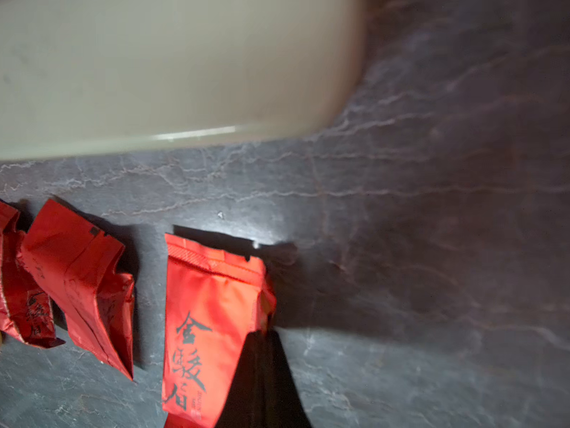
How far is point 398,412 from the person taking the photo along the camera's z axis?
0.344ft

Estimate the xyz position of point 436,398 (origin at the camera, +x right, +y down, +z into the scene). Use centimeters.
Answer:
(5.6, 6.5, 9.7)

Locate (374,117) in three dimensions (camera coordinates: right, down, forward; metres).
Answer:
(0.024, -0.024, 0.067)

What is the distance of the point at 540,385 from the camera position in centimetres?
8.5

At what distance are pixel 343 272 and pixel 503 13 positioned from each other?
2.80 inches

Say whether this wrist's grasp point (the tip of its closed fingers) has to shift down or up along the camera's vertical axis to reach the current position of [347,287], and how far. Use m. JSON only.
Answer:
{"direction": "up", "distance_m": 0.025}

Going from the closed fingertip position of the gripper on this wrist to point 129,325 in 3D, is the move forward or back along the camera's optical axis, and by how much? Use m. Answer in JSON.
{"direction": "forward", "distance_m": 0.023}

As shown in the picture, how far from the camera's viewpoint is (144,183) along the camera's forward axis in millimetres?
93

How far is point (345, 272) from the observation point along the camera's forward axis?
0.086 m

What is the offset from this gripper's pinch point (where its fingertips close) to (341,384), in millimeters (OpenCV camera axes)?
(33, 19, 11)

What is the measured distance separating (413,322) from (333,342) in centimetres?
3.0

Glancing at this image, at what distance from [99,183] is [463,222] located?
135mm

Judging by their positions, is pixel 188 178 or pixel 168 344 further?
pixel 168 344

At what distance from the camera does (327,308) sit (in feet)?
0.308

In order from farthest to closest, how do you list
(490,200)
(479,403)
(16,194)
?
(16,194) > (479,403) > (490,200)

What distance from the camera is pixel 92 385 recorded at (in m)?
0.176

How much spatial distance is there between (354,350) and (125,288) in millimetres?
104

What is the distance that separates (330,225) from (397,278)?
0.088 ft

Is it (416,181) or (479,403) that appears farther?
(479,403)

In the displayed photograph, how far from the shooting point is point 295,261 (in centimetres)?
9.0

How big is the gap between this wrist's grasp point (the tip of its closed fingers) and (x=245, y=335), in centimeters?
0.8

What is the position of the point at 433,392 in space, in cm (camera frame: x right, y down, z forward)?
(5.5, 6.2, 9.7)

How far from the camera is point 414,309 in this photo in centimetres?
8.6

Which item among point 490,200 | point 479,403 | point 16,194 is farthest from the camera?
point 16,194

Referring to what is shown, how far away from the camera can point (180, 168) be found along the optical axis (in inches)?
3.39

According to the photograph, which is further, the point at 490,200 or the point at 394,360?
the point at 394,360

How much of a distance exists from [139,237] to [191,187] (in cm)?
4.0
